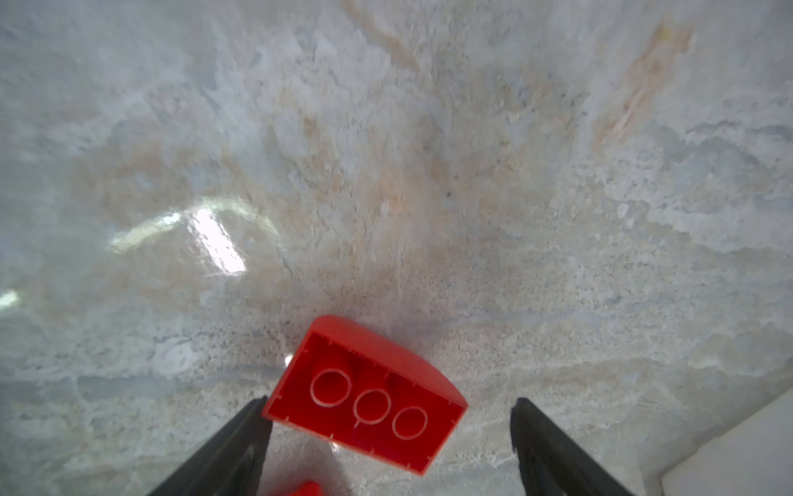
The red lego located at column 378, row 391 sits 14 millimetres from the gripper's fingertips.
